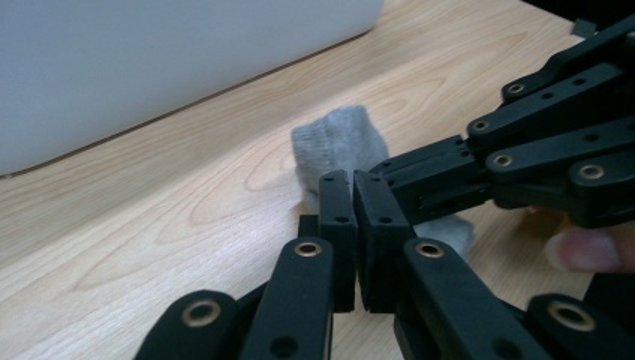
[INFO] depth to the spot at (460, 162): 11 centimeters
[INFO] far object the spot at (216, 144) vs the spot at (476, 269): the spot at (216, 144)
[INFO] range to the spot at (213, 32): 16 centimeters
